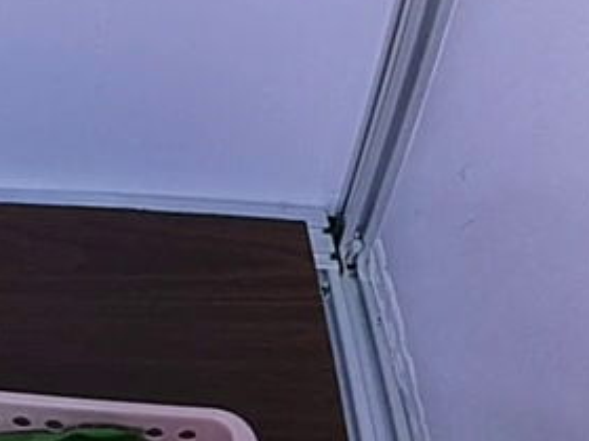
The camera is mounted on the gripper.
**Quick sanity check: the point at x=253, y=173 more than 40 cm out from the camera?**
Yep.

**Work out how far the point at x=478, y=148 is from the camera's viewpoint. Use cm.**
41.3

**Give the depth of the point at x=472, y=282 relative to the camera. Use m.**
0.406

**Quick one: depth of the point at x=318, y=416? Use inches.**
16.2

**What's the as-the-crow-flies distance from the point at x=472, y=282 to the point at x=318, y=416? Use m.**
0.119

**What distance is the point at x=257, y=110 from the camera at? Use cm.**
51.6

